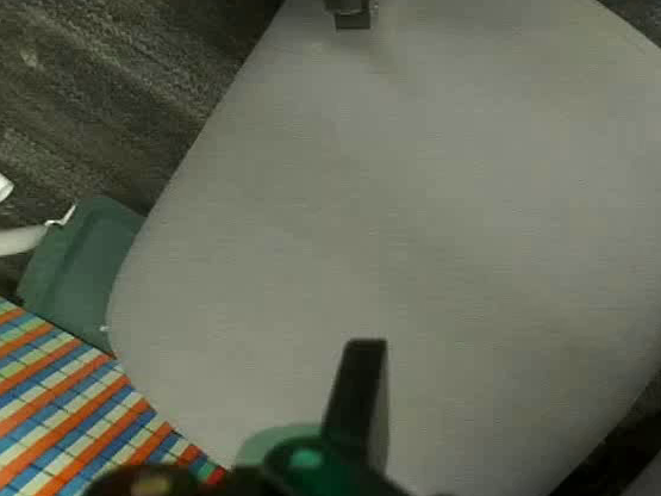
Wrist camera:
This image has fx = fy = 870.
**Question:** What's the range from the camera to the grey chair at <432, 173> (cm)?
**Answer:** 74.1 cm.

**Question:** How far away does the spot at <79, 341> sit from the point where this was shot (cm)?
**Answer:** 143.8 cm.

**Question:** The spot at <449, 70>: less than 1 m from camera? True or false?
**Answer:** True.

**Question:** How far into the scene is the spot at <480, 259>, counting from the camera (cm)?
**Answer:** 74.4 cm.

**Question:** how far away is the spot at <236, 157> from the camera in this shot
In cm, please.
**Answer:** 80.3 cm.

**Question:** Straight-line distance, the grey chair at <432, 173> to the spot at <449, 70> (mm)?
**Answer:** 87 mm.

